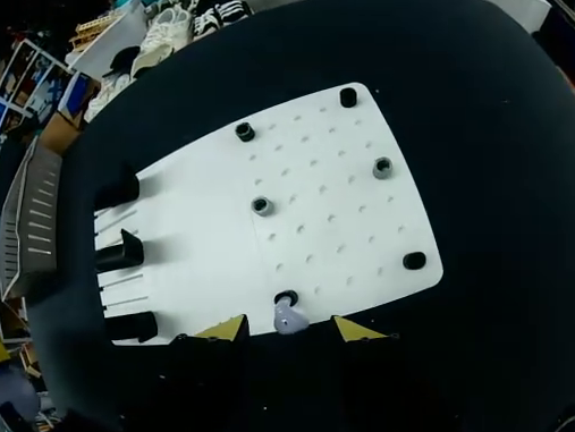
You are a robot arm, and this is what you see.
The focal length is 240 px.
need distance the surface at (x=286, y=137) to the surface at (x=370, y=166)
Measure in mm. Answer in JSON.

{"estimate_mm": 63}

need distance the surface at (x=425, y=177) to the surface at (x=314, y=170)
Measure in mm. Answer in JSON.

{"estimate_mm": 79}

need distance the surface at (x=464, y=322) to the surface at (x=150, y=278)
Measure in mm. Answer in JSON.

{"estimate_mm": 244}

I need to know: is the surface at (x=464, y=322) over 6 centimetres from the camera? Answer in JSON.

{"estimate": true}

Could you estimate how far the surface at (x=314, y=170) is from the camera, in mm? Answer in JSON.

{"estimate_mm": 157}

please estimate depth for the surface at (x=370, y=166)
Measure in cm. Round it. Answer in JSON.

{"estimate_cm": 15}

